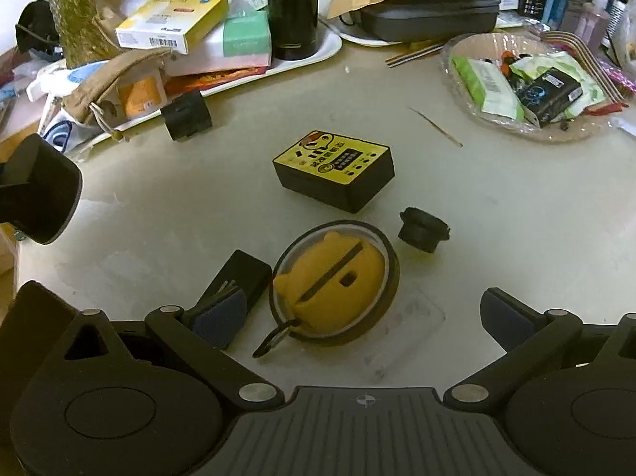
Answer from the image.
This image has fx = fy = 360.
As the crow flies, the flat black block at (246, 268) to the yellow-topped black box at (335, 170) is 95mm.
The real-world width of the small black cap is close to 34mm.
